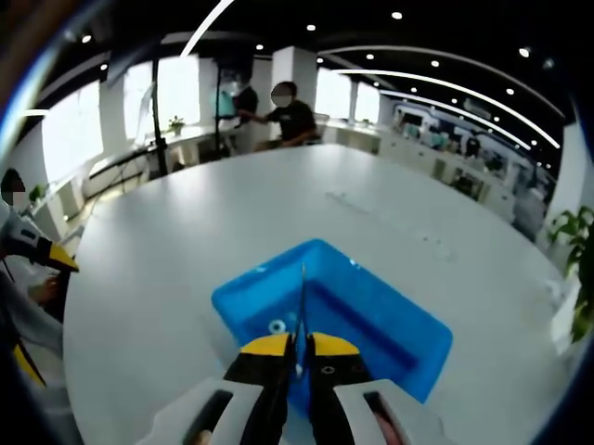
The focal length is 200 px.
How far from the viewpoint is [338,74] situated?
351.8 centimetres

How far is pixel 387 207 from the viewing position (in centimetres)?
40.3

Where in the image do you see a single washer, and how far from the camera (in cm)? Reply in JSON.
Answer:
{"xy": [277, 326], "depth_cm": 17.5}

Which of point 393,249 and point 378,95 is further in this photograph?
point 378,95

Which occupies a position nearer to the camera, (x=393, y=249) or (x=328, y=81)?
(x=393, y=249)

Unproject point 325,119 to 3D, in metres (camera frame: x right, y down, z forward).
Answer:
(0.253, -1.157, 1.676)

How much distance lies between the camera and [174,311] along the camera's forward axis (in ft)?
0.566

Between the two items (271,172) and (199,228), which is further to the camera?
(271,172)

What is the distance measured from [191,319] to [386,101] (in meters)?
6.413

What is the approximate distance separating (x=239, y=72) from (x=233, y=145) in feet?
2.777

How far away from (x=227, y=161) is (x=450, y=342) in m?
0.750

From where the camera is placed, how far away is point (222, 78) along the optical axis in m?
1.207

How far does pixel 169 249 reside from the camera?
252mm

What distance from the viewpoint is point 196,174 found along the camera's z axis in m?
0.531

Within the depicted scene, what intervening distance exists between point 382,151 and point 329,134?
1.021 m

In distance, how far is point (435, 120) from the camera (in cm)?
354.5

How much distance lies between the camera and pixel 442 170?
2088 millimetres

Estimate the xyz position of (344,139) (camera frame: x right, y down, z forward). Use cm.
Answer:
(72.2, -155.0, 281.0)
